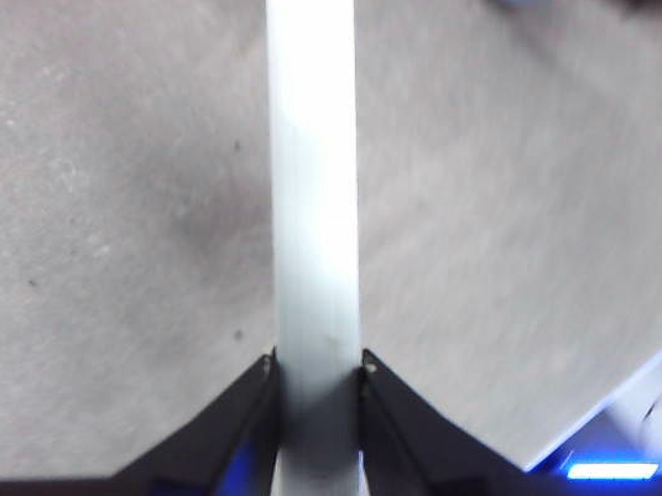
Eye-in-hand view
the point at (x=512, y=372) or the point at (x=246, y=474) in front:
the point at (x=246, y=474)
the point at (x=625, y=115) camera depth:
14.7 in
nearer of the point at (x=635, y=118) and the point at (x=29, y=376):
the point at (x=29, y=376)
the point at (x=79, y=267) depth:
13.0 in
measured distance the point at (x=328, y=187) to the point at (x=625, y=115):
13.0 in
the point at (x=328, y=187) depth:
4.5 in
point-to-point distance the point at (x=635, y=118)–the point at (x=512, y=372):
7.4 in
